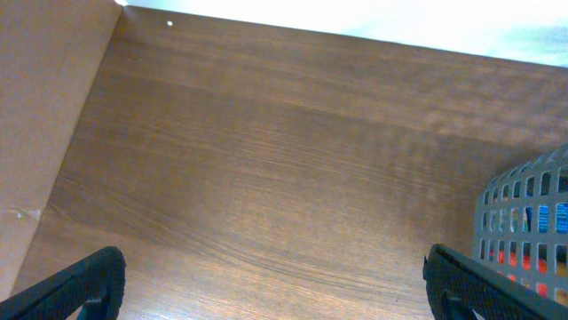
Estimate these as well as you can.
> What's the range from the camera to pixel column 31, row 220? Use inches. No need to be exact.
19 in
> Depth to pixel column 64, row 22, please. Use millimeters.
475 mm
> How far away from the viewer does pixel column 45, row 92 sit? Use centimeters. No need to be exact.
47 cm
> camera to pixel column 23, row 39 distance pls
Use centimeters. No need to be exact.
42 cm
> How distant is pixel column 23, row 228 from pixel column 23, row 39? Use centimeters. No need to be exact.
30 cm
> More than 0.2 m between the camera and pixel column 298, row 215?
yes
